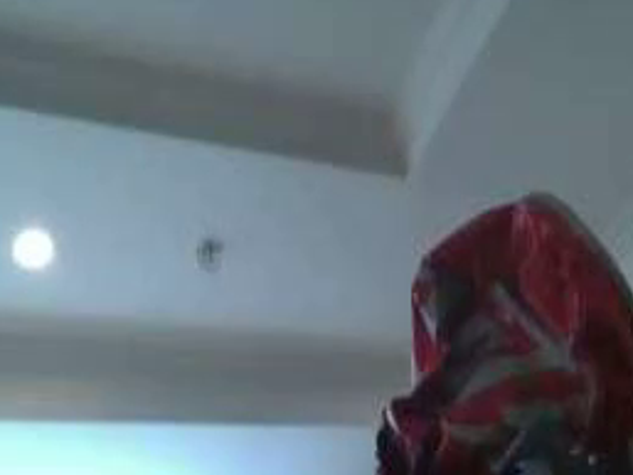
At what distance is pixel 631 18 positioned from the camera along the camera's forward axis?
2306mm

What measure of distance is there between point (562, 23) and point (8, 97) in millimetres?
1508

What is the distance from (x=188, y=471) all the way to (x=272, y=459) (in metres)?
0.353

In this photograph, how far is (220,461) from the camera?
335.6cm

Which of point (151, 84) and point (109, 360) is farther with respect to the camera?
point (109, 360)

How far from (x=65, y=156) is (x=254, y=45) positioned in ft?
1.903

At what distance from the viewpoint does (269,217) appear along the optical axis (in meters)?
2.676

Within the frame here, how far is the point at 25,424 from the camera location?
110.91 inches

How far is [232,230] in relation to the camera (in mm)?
2685

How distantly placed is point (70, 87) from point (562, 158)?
1.570m

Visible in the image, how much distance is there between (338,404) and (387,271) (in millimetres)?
563

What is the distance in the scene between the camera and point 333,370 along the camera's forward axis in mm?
3392

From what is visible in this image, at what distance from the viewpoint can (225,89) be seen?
2.452 metres

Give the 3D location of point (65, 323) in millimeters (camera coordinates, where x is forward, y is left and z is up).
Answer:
(2912, 886, -235)

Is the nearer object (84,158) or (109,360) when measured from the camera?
(84,158)

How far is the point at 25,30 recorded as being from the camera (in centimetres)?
219.5

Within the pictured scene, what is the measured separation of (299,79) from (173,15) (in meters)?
0.421

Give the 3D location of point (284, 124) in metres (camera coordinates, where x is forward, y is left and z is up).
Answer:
(2.516, 0.093, 0.256)

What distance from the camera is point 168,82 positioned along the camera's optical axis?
2.385m

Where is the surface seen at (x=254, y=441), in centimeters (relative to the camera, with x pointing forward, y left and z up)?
(327.2, 24.8, -63.0)
